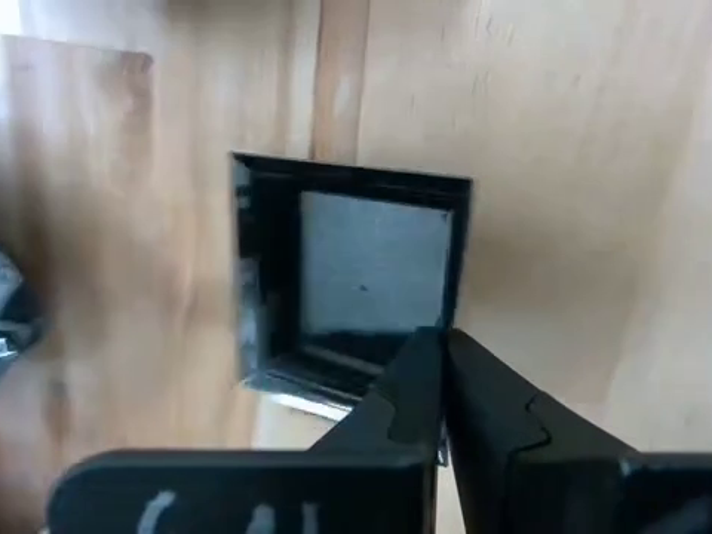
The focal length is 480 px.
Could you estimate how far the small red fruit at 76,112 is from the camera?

I don't see a small red fruit.

At which pixel can you see a square plate, and how far away, in inches?

368,275, 5.3 inches

